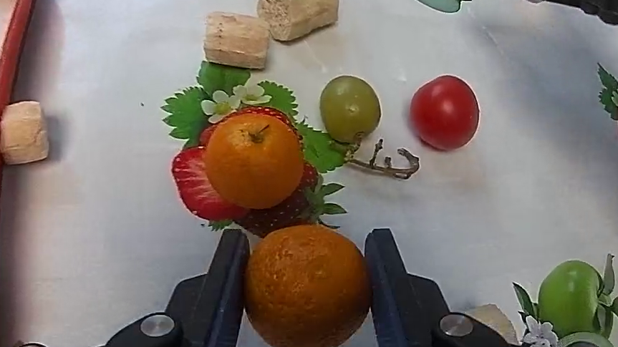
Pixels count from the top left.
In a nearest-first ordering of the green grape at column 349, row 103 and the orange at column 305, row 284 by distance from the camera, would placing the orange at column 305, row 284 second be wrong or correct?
wrong

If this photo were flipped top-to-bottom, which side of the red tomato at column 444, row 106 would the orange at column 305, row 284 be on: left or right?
left

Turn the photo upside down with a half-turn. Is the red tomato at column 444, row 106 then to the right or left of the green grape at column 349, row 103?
left

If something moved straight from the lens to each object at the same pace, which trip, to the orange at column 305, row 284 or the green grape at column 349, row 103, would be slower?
the green grape

